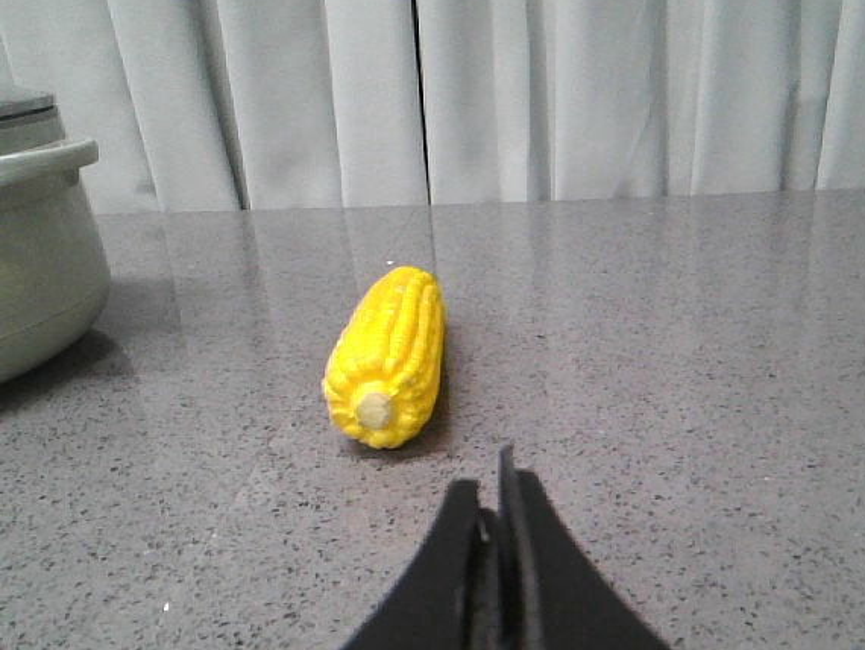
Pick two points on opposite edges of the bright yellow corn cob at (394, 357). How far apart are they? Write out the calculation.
Actual span ≈ 4.9 cm
Edge pixels: (341, 334), (439, 376)
Span in the image = √((439 − 341)² + (376 − 334)²) = 107 px
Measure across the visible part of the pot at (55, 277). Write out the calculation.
Actual span ≈ 13.8 cm
Edge pixels: (55, 105), (55, 353)
Span in the image = 353 − 105 = 248 px
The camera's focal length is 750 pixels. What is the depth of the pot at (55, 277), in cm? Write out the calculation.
Depth = focal length × actual span / span in the image = 750 × 13.8 / 248 = 41.7 cm
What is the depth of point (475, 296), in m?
0.51
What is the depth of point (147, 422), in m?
0.36
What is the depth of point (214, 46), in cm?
73.6
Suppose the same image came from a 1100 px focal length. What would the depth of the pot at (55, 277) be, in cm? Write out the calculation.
Depth = focal length × actual span / span in the image = 1100 × 13.8 / 248 = 61.2 cm
